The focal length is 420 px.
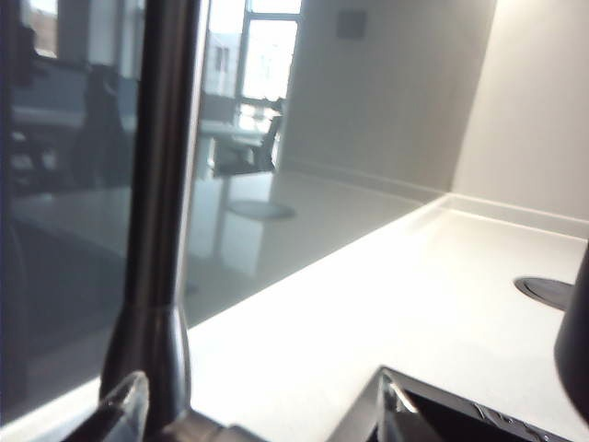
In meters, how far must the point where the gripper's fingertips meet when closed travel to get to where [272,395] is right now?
0.280

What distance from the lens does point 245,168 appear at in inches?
13.96

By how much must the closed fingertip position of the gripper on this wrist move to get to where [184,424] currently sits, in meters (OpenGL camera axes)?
(-0.042, -0.050, -0.089)

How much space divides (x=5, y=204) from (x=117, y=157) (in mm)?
64

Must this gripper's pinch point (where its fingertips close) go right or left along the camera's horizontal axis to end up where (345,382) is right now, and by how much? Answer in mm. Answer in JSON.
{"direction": "right", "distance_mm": 49}

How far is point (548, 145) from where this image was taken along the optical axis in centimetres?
108.5

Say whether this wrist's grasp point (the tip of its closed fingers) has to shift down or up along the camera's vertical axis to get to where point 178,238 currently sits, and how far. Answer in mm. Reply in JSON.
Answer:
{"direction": "up", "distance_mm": 31}

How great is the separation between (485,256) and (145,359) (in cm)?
82.0

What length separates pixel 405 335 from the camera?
48.5 cm

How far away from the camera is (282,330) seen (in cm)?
45.6

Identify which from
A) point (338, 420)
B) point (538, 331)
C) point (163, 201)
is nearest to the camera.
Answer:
point (163, 201)

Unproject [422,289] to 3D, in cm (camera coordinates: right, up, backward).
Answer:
(18.3, -10.3, -63.6)

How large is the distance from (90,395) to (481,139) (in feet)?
3.753

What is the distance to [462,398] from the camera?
0.373 meters

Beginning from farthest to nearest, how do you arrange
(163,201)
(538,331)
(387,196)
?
(387,196)
(538,331)
(163,201)

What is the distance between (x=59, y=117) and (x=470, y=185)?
45.45 inches

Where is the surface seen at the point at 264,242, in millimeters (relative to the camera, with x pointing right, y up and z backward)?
(-38, -20, -413)

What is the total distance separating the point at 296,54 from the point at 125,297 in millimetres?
283

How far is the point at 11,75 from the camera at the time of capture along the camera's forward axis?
180 mm

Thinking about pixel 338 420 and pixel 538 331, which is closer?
pixel 338 420

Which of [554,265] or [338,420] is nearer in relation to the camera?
[338,420]

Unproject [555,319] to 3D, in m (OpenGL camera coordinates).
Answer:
(0.357, -0.138, -0.592)

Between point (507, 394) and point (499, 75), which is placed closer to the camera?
point (507, 394)

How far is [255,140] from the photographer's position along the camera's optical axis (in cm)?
35.8

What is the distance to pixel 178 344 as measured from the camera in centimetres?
18.2

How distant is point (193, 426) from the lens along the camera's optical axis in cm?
18.2

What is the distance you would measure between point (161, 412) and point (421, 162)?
2.548 feet
